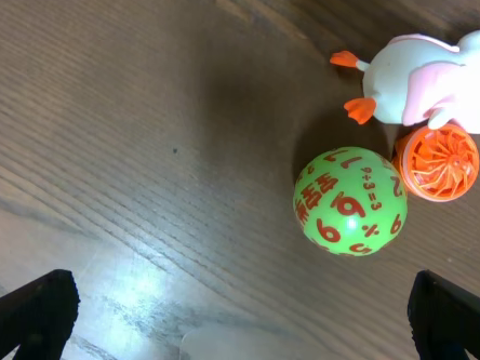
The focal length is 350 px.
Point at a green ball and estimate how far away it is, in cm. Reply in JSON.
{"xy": [350, 196], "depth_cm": 18.6}
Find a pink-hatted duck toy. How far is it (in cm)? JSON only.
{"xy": [476, 83], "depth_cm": 20.6}
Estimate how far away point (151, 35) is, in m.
0.24
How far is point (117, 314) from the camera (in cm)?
24.5
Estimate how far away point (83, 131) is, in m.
0.24
